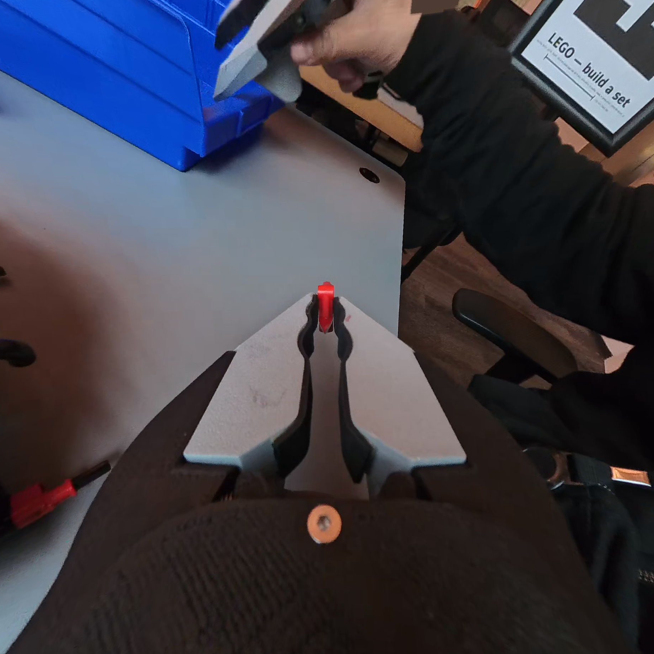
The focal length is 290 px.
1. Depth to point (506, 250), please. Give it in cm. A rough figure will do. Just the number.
32
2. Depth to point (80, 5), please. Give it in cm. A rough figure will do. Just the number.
17
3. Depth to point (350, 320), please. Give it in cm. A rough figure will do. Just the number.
11
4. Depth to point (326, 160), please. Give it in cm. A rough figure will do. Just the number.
39
